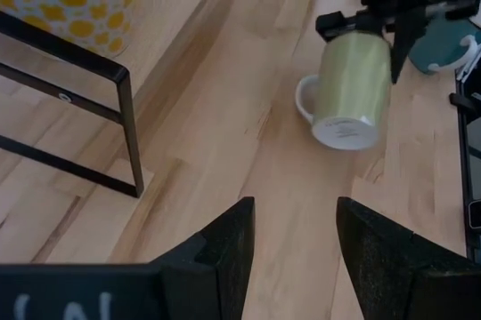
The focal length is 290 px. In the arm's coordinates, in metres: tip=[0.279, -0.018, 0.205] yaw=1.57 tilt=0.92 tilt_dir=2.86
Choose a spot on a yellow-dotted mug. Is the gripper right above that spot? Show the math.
Yellow-dotted mug: at (91, 22)
Where the gripper would land: (211, 284)
Error right in the picture ≈ -0.109 m
Error up in the picture ≈ 0.110 m
Picture right, in the arm's axes = (cos(yaw), sin(yaw)) = (cos(1.57), sin(1.57)) = (0.001, 1.000)
Picture up, in the arm's axes = (-sin(yaw), cos(yaw)) = (-1.000, 0.001)
Move = error right · picture right + error up · picture up = -0.109 · (0.001, 1.000) + 0.110 · (-1.000, 0.001) = (-0.110, -0.109) m
Goal = tip + move = (0.279, -0.018) + (-0.110, -0.109) = (0.169, -0.127) m
Length of the move = √((-0.110)² + (-0.109)²) = 0.155 m
Lined up (within 0.02 m)? 0.155 ≥ 0.02, so no
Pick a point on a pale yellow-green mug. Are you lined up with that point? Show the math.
Pale yellow-green mug: at (353, 83)
Where the gripper would land: (211, 284)
Error right in the picture ≈ 0.118 m
Error up in the picture ≈ 0.203 m
Picture right, in the arm's axes = (cos(yaw), sin(yaw)) = (cos(1.57), sin(1.57)) = (0.001, 1.000)
Picture up, in the arm's axes = (-sin(yaw), cos(yaw)) = (-1.000, 0.001)
Move = error right · picture right + error up · picture up = 0.118 · (0.001, 1.000) + 0.203 · (-1.000, 0.001) = (-0.203, 0.118) m
Goal = tip + move = (0.279, -0.018) + (-0.203, 0.118) = (0.076, 0.100) m
Length of the move = √((-0.203)² + 0.118²) = 0.235 m
Lined up (within 0.02 m)? 0.235 ≥ 0.02, so no
